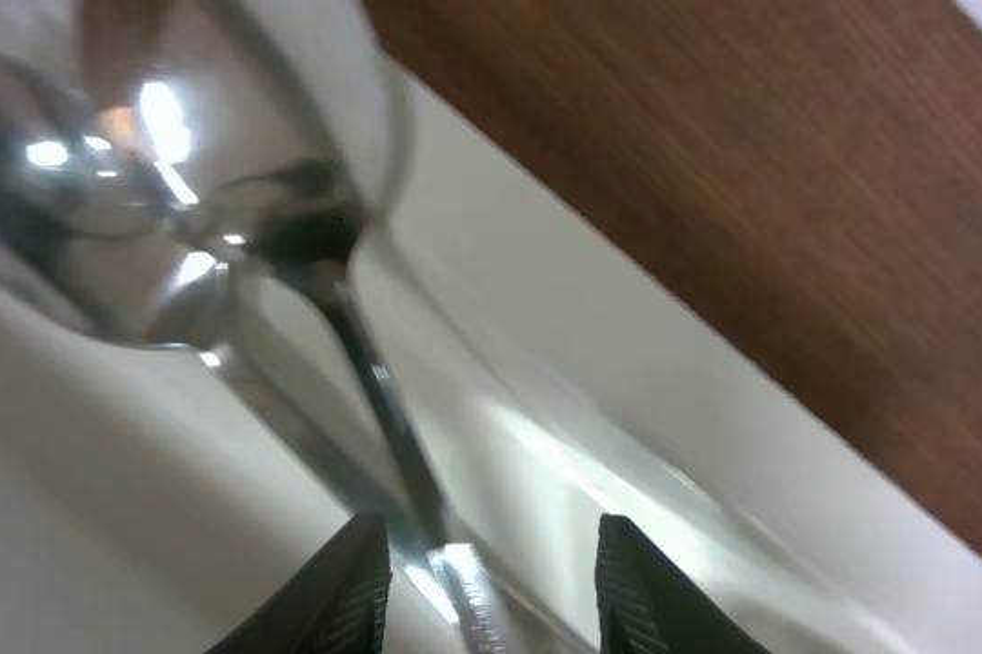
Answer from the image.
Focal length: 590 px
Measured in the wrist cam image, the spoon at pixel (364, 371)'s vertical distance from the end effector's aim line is 0.6 centimeters up.
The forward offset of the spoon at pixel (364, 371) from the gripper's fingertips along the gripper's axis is 4.6 centimeters.
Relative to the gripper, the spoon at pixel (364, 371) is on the left.
